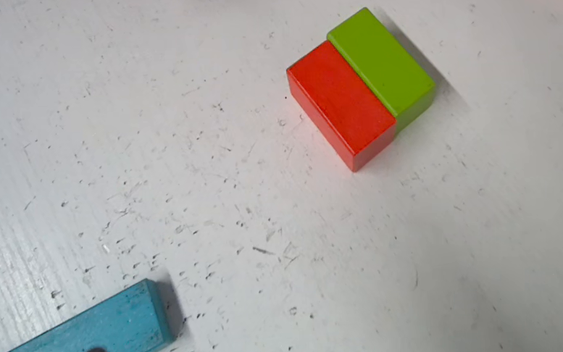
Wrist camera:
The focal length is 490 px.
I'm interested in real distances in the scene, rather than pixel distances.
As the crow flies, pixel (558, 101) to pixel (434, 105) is 75 mm.
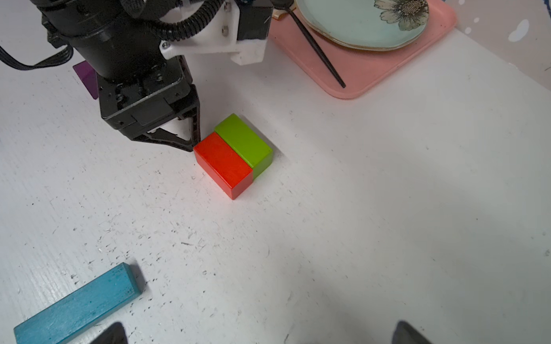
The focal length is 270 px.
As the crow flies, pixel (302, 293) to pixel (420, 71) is 326 mm.
